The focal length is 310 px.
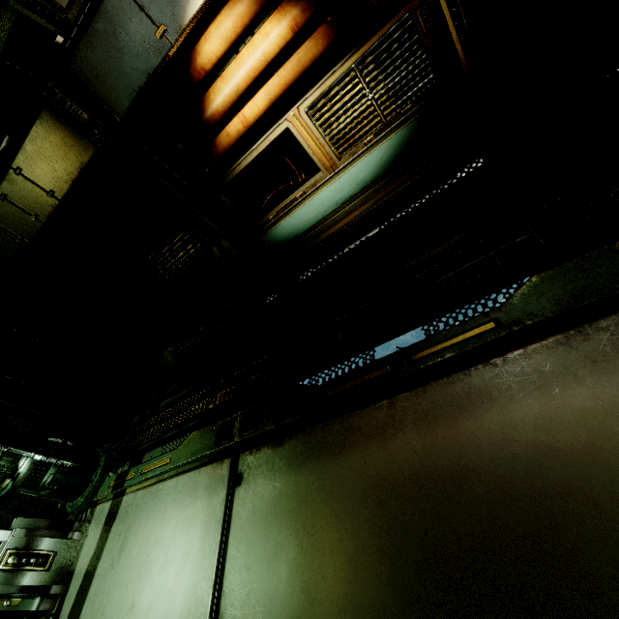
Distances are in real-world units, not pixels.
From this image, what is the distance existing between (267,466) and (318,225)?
249 cm

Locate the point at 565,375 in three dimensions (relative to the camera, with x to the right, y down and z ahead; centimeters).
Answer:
(137, 35, 165)

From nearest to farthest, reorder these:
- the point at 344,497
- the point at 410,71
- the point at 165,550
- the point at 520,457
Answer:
1. the point at 520,457
2. the point at 344,497
3. the point at 165,550
4. the point at 410,71

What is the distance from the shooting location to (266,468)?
2621mm

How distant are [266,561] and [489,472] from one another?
1.63 meters

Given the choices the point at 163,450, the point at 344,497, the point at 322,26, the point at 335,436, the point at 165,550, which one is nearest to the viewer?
the point at 344,497

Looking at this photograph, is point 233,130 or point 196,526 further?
point 233,130

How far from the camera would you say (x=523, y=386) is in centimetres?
175

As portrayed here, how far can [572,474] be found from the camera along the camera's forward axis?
1431mm

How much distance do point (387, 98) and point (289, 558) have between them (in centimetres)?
446

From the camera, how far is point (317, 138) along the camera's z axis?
369 cm

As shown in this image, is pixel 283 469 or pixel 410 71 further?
pixel 410 71

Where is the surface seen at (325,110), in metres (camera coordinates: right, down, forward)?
(0.19, -2.32, 3.62)

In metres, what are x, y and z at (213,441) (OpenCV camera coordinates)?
(-1.00, 1.37, 3.22)

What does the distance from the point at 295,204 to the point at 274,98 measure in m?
1.24

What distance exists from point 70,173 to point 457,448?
5.09m

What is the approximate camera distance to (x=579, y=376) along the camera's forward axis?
1610mm

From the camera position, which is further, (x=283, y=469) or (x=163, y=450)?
(x=163, y=450)

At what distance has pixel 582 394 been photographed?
156 centimetres

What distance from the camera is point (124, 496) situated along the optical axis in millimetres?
3832

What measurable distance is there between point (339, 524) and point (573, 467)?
1.33 metres

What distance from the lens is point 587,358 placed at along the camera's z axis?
1633 mm

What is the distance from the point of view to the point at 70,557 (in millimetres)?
3752
